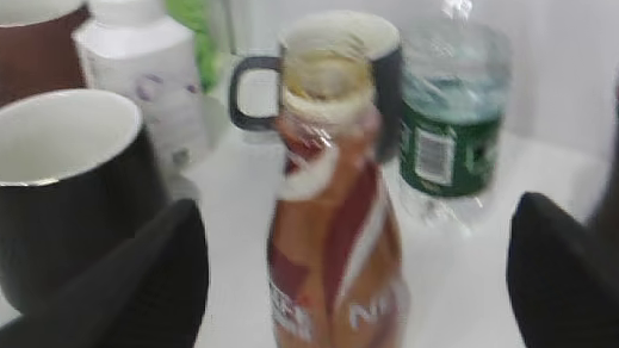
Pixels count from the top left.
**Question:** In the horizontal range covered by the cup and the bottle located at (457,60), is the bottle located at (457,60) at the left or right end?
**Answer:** right

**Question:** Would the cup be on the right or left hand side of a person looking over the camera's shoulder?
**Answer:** left

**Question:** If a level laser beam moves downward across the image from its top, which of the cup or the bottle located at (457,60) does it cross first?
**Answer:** the bottle

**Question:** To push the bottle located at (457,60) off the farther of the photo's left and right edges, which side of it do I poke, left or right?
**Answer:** right

